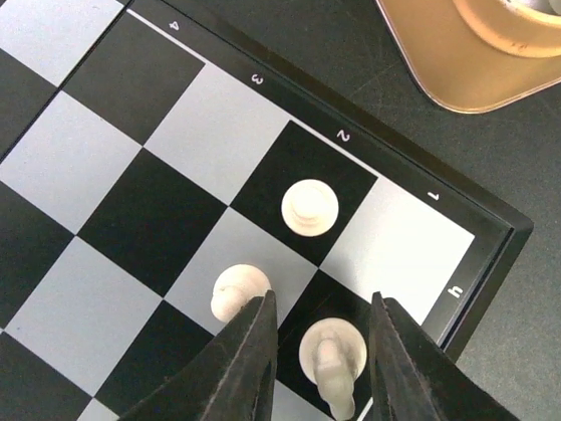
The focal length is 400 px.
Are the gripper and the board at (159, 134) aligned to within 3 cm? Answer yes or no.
No.
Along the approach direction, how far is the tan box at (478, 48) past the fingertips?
About 3.0 cm.
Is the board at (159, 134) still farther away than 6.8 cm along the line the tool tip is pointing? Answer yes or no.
No.
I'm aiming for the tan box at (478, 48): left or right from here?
Right.
